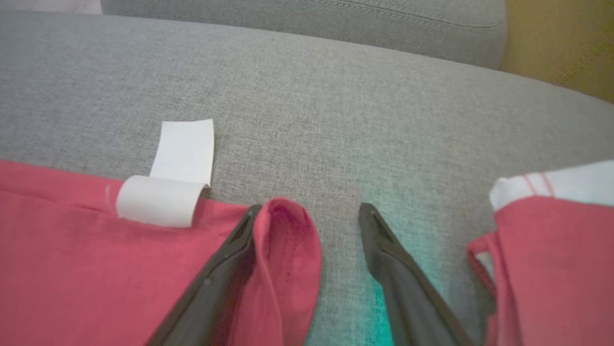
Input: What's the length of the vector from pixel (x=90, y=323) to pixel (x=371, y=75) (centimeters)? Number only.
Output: 18.5
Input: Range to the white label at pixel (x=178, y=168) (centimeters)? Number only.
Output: 10.4
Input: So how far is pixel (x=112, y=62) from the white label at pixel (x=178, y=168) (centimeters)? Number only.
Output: 10.0
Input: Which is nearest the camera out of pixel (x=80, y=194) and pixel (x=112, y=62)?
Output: pixel (x=80, y=194)
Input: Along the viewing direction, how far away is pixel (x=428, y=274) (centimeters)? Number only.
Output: 9.5
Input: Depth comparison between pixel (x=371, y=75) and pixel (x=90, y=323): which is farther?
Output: pixel (x=371, y=75)
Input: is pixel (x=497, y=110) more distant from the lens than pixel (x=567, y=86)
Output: Nope.
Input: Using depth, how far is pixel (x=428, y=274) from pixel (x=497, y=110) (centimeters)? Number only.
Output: 12.9
